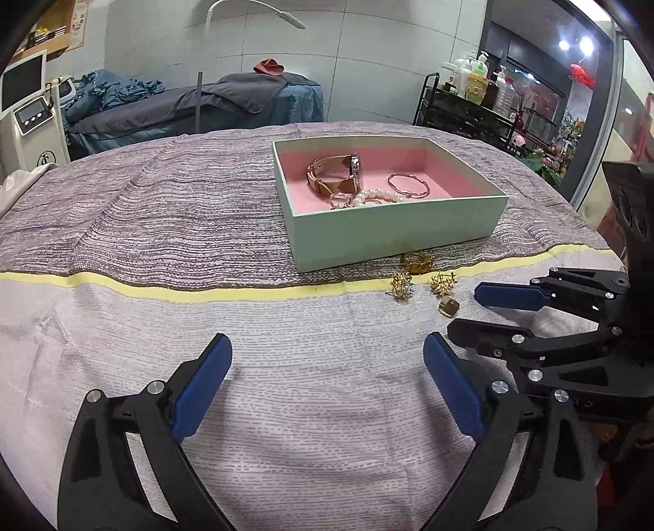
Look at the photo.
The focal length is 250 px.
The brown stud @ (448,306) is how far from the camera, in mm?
154 mm
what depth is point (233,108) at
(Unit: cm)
68.9 cm
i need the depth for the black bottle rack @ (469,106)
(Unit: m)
0.673 m
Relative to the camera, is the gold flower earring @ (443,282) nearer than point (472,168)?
yes
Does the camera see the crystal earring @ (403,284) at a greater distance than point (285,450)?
yes
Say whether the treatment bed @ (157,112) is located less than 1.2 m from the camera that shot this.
yes
